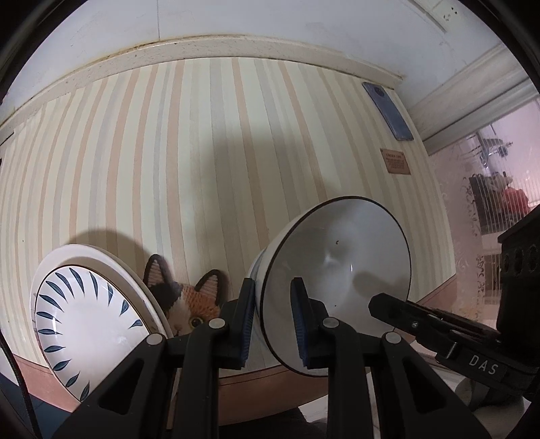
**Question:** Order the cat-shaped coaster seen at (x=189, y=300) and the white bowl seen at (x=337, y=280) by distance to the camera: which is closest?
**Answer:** white bowl

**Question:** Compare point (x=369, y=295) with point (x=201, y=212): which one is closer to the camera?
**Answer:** point (x=369, y=295)

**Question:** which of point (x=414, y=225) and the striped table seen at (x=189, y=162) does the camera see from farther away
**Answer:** point (x=414, y=225)

